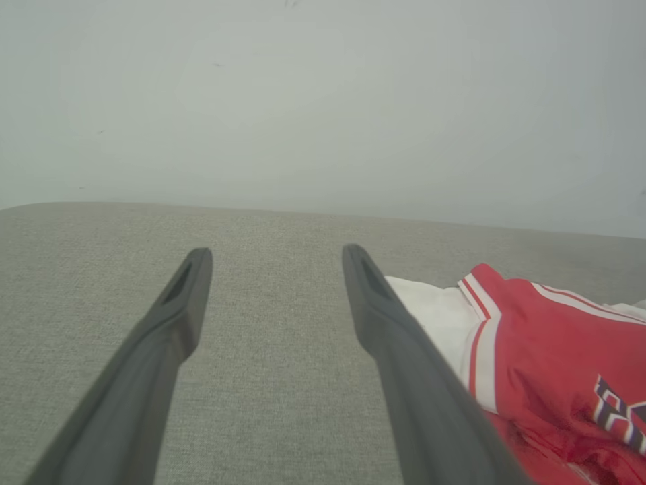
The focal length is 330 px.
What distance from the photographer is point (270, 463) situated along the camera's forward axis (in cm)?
18.4

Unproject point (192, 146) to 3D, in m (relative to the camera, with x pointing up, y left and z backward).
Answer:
(0.170, 0.232, -0.555)

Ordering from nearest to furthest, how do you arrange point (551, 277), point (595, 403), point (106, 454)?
point (106, 454) < point (595, 403) < point (551, 277)

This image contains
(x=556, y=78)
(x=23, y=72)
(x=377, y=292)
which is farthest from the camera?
(x=556, y=78)

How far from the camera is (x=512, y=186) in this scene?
0.66 m

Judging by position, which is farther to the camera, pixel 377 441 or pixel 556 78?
pixel 556 78

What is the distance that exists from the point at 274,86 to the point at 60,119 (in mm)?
373

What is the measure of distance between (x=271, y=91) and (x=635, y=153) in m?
0.69

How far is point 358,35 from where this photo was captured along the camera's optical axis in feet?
1.60

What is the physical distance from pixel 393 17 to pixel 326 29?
10.1 cm

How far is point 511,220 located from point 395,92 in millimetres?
372

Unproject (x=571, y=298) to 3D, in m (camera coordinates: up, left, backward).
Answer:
(-0.047, -0.212, -0.295)

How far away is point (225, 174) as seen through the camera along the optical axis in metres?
0.59

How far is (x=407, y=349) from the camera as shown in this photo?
0.233ft

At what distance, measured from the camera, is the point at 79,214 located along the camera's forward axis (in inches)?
15.12

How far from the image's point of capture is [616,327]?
253mm

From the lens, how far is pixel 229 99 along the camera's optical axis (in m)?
0.52

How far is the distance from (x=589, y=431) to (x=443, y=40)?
0.53 m

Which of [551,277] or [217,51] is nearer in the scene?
[551,277]

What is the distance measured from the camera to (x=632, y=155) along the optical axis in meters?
0.64

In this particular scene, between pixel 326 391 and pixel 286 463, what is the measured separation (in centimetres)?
5.2

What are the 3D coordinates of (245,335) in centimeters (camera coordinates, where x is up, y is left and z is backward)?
(-7.2, 6.1, -25.3)

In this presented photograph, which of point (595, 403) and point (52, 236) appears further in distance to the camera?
point (52, 236)
